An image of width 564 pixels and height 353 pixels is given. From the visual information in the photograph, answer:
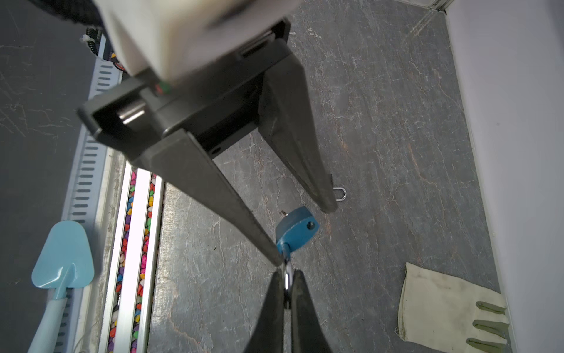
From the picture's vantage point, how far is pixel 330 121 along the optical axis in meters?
0.435

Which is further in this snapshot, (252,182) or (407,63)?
(407,63)

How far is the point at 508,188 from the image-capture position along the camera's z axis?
1.524 ft

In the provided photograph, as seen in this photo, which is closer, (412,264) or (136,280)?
(136,280)

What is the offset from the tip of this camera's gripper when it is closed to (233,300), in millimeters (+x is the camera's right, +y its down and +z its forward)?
(-83, 151, 232)

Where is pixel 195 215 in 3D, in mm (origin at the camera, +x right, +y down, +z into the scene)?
(-154, 73, 339)

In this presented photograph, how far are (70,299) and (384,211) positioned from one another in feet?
1.780

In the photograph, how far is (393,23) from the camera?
0.541 m

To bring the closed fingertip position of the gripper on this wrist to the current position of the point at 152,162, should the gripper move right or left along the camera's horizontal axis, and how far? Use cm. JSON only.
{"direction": "left", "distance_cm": 5.2}

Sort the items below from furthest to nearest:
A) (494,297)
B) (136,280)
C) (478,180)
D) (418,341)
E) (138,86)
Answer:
(478,180)
(494,297)
(418,341)
(136,280)
(138,86)

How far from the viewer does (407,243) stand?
416 mm

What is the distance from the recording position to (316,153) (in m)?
0.107

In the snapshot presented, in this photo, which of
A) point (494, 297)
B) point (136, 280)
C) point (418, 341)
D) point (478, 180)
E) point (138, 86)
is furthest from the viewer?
point (478, 180)

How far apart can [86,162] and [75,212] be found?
75 mm

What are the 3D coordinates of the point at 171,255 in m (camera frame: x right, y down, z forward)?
(-0.184, 0.130, 0.320)

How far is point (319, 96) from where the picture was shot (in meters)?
0.442

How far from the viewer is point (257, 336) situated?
0.198 feet

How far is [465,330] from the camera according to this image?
393 mm

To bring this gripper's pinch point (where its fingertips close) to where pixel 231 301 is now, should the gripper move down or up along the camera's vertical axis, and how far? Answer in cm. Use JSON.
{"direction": "down", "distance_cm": 15.2}

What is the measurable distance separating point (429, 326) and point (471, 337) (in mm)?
98

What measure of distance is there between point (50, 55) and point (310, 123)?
19.76 inches

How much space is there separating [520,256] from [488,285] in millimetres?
94

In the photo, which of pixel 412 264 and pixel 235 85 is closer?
pixel 235 85

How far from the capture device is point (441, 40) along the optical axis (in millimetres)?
571

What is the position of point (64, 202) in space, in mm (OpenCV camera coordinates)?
(-337, 47, 303)

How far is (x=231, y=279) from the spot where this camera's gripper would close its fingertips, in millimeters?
281

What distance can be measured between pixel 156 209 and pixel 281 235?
0.313 metres
